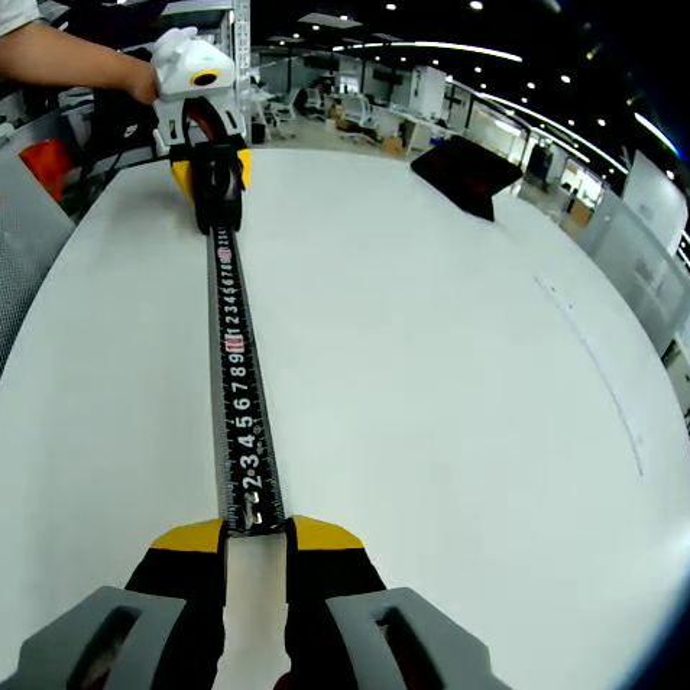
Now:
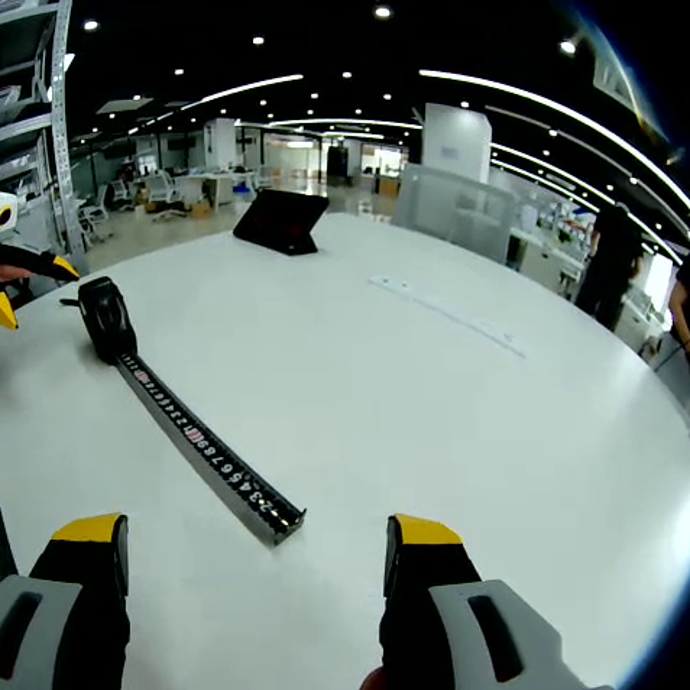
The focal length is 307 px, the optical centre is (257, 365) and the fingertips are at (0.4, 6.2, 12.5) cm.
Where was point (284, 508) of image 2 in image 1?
[269, 500]
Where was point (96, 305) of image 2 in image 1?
[204, 163]
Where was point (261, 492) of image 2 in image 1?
[259, 459]
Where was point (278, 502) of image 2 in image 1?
[269, 487]
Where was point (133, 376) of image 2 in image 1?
[215, 252]
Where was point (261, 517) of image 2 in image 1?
[234, 493]
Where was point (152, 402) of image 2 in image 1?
[215, 286]
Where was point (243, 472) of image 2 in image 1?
[257, 420]
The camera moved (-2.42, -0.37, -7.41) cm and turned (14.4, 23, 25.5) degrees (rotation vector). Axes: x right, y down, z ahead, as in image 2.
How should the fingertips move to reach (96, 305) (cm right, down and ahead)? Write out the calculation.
Same point in image 1: (204, 163)
Lens distortion: noticeable, but triangulation still works here
Corrected for the turn = (204, 163) rotated by (-14.4, -23, -25.5) degrees = (0, 301)
Disparity in x = 0 - 96 = -96 px
Pixels from centre = 0 - 257 = -257 px
Depth = (focal length * move right - pixels from centre * move ahead) / disparity = (307 * (-2.42) - (-257) * (-7.41)) / (-96) = (-742.94 - 1904.37) / (-96) = -2647.31 / (-96) = 27.6 cm
Right of the camera ≈ -16.3 cm
Down from the camera ≈ -6.0 cm
From the fingertips = (right, down, depth) - fingertips = (-16.3, -6.0, 27.6) - (0.4, 6.2, 12.5) = (-16.7, -12.2, 15.1) cm
Is that point where the fingertips would close? no
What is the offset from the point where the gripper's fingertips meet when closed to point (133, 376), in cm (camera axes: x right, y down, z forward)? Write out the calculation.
Same point in image 1: (215, 252)
Lens distortion: small
Corrected for the turn = (215, 252) rotated by (-14.4, -23, -25.5) degrees = (48, 382)
Disparity in x = 48 - 133 = -85 px
Pixels from centre = 48 - 257 = -209 px
Depth = (focal length * move right - pixels from centre * move ahead) / disparity = (307 * (-2.42) - (-209) * (-7.41)) / (-85) = (-742.94 - 1548.69) / (-85) = -2291.63 / (-85) = 27.0 cm
Right of the camera ≈ -11.5 cm
Down from the camera ≈ 1.0 cm
From the fingertips = (right, down, depth) - fingertips = (-11.5, 1.0, 27.0) - (0.4, 6.2, 12.5) = (-11.9, -5.2, 14.5) cm
Is that point where the fingertips would close? no
